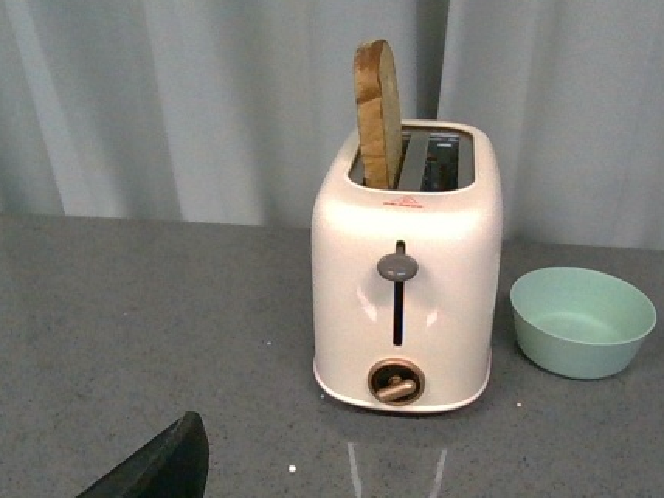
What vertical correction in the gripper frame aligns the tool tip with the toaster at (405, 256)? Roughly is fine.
down by 9 cm

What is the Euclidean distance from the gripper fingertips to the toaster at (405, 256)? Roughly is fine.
roughly 27 cm

